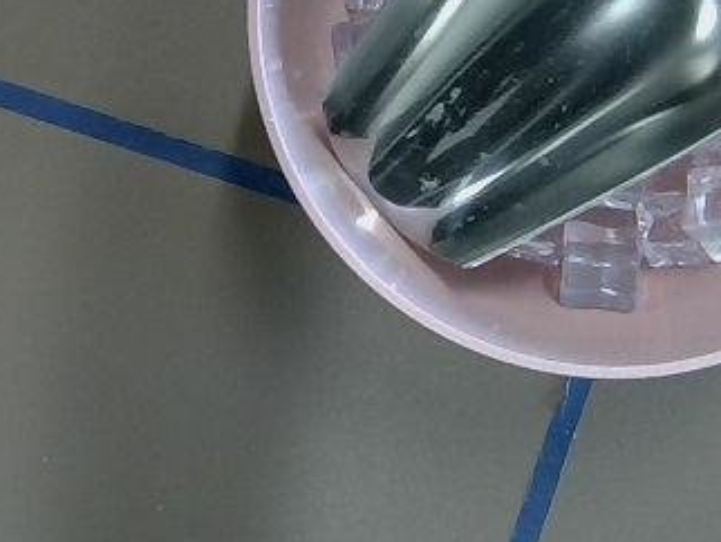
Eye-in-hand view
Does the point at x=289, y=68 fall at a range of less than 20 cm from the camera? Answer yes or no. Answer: no
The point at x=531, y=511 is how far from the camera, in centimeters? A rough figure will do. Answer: 39
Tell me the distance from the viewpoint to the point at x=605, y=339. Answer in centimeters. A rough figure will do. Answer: 31
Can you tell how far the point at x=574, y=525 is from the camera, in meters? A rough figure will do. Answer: 0.39
